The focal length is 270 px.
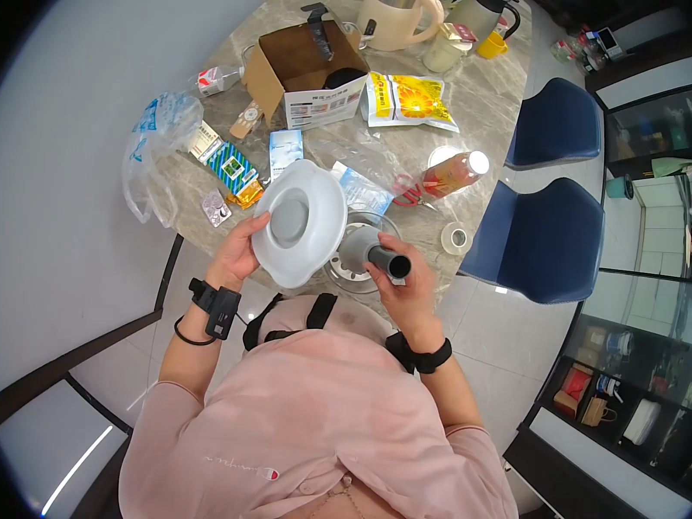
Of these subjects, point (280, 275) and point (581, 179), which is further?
point (581, 179)

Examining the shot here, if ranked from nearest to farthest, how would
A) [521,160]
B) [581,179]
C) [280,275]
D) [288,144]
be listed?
[280,275] → [288,144] → [521,160] → [581,179]

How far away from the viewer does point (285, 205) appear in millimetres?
363

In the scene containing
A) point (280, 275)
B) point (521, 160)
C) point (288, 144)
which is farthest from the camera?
point (521, 160)

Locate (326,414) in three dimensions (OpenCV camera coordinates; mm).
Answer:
(-20, 143, 215)

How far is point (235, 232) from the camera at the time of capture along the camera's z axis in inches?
13.96

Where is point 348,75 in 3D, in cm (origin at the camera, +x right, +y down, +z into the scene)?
(-0.2, -33.4, 39.9)

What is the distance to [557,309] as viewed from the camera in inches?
59.34

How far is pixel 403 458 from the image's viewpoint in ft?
0.628

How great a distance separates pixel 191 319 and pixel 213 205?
28.4cm

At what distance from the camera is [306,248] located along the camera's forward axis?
1.102 ft

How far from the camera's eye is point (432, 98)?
0.514 m

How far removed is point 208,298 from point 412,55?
0.767 metres

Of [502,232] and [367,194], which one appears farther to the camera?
[502,232]

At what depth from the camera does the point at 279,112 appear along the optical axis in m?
0.537

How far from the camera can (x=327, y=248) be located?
12.93 inches

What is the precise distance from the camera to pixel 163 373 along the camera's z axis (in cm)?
30.3

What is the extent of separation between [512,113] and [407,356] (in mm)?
777

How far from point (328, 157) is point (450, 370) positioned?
0.479 meters

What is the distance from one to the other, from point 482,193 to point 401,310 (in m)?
0.457

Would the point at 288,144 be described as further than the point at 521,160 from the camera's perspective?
No

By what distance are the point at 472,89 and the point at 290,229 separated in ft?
2.224

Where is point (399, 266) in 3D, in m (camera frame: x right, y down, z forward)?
(0.058, 0.007, 0.285)
